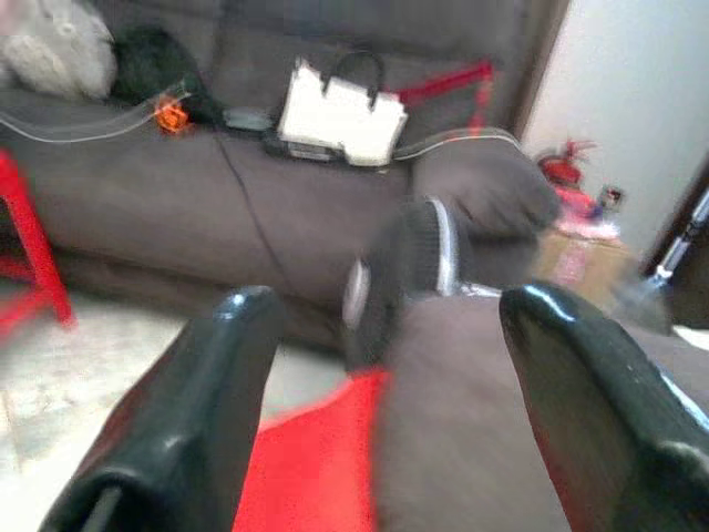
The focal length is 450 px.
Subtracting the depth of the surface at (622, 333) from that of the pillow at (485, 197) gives 72.9 cm.
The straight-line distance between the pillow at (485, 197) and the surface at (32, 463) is 93.0 cm.
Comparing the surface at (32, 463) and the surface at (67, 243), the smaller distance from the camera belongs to the surface at (32, 463).
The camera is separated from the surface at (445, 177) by 86.5 cm.
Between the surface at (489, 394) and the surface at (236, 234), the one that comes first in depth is the surface at (489, 394).
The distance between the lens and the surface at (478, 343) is 36.8 cm.
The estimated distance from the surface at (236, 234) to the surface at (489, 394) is 67.0 cm.
